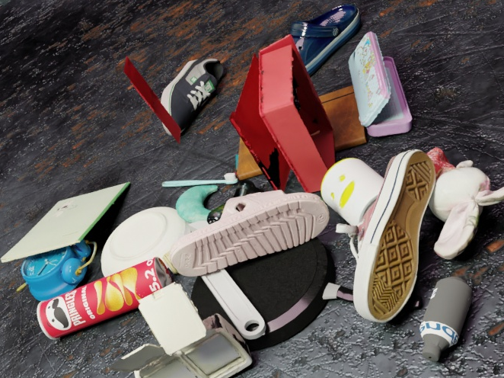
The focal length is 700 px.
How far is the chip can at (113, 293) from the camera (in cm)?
115.2
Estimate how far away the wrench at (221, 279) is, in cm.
104.2
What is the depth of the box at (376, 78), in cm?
119.4
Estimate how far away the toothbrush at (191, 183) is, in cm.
130.0
